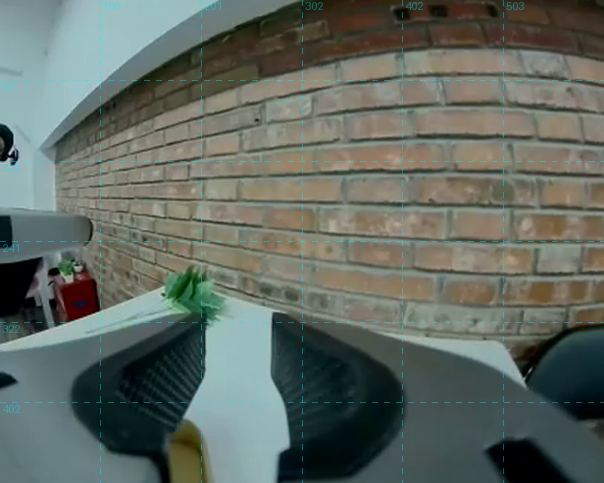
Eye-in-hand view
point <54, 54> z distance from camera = 58 centimeters
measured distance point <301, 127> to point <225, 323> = 43 centimeters
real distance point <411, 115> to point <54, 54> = 210 centimeters
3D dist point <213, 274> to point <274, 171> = 32 centimeters
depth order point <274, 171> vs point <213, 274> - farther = Point <213, 274>
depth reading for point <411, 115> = 36 centimeters
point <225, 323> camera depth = 44 centimeters
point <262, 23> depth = 38 centimeters
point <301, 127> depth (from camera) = 42 centimeters
